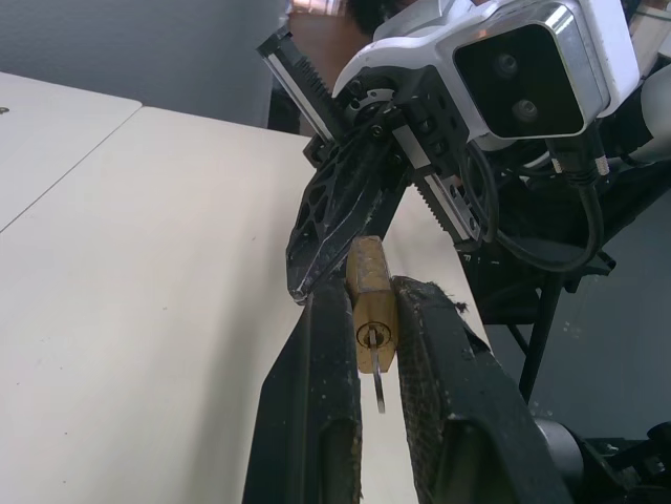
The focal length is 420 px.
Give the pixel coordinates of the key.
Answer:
(377, 381)

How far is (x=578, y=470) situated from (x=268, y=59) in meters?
0.454

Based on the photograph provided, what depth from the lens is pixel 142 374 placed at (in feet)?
0.798

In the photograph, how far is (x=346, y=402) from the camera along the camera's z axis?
0.200 ft

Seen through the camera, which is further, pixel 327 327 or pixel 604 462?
pixel 604 462

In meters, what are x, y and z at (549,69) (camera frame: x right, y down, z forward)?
(0.063, -0.054, 0.121)

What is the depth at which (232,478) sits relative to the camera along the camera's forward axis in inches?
8.29

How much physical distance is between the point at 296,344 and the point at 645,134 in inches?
12.11

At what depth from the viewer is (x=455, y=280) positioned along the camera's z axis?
37.6 cm

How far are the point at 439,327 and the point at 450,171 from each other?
0.095 m

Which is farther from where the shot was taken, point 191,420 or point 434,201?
point 191,420

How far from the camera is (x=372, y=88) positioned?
15.5 centimetres

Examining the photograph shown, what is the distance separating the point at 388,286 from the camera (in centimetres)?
9.4

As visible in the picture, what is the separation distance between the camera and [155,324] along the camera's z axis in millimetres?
272

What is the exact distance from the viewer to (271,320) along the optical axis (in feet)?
0.974

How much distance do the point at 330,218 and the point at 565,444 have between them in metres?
0.413

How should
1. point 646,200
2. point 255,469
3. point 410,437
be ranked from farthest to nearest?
point 646,200
point 410,437
point 255,469

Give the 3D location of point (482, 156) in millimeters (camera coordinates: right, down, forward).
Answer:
(58, -38, 163)
